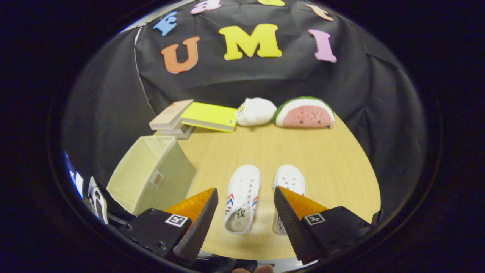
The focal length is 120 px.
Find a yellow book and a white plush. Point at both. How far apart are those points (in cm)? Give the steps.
Yellow book: pixel (210, 116), depth ≈ 53.9 cm
White plush: pixel (255, 111), depth ≈ 51.8 cm
Offset across the image ≈ 21.0 cm
Depth offset = 53.9 − 51.8 = 2.1 cm
Distance = √(offset across the image² + depth offset²) = √(21.0² + 2.1²) = 21.1 cm
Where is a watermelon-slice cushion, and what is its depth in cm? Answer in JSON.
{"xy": [305, 112], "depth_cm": 46.0}
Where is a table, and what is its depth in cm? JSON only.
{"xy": [322, 159], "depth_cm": 35.5}
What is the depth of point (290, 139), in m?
0.462
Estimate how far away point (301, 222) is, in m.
0.063
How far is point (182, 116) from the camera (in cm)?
49.9
